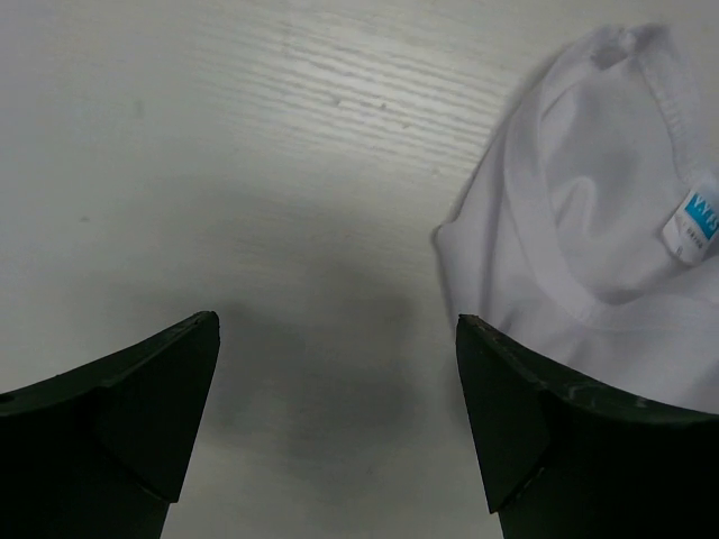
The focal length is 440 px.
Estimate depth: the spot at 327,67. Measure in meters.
0.173 m
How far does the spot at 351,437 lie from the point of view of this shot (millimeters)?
209 mm
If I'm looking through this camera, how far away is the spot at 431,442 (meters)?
0.211 m
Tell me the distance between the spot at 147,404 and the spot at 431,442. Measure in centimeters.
14.9 cm
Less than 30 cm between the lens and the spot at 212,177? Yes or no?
Yes
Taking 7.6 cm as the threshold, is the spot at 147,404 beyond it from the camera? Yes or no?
Yes
